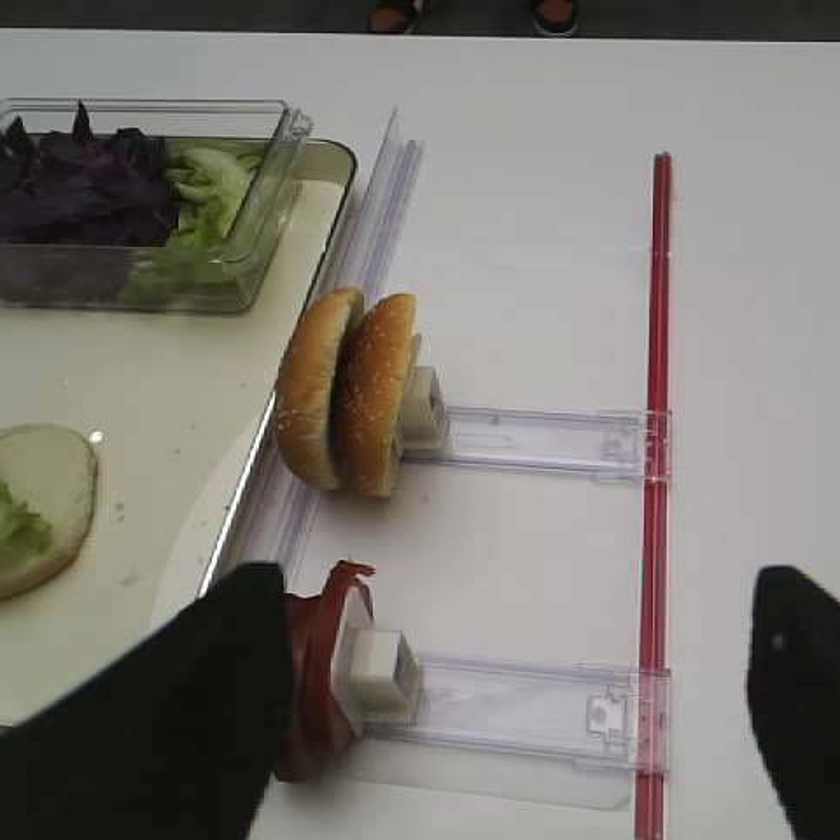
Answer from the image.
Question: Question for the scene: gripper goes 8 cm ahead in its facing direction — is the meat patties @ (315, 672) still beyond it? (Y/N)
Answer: Y.

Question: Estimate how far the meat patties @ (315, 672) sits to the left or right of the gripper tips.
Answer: Left 6.9 cm.

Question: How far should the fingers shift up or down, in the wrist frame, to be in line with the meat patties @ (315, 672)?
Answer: Down 12.1 cm.

